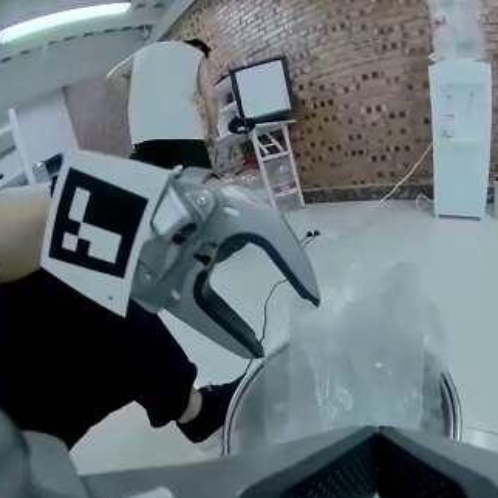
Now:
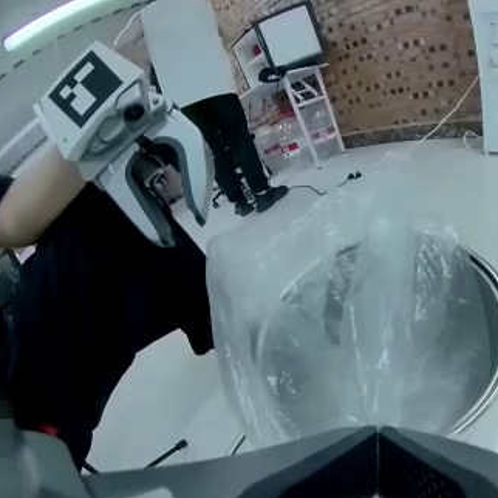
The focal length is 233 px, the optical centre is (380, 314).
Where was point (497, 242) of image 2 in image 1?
[446, 304]
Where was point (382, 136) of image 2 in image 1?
[341, 195]
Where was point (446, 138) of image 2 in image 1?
[399, 200]
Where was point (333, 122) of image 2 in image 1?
[295, 178]
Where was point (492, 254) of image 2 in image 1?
[442, 317]
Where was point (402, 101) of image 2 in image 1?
[362, 163]
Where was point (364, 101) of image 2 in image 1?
[326, 160]
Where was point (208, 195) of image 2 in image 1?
moved
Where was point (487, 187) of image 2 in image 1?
[437, 250]
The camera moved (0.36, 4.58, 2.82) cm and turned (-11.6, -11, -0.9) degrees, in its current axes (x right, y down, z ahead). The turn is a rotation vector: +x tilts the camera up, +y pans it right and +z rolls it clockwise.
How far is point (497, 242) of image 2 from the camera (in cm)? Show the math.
Match in image 1: (446, 304)
Lens distortion: too large to triangulate
Depth: about 64.6 cm
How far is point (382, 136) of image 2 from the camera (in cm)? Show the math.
Match in image 1: (341, 195)
Lens distortion: too large to triangulate
Depth: about 161.1 cm
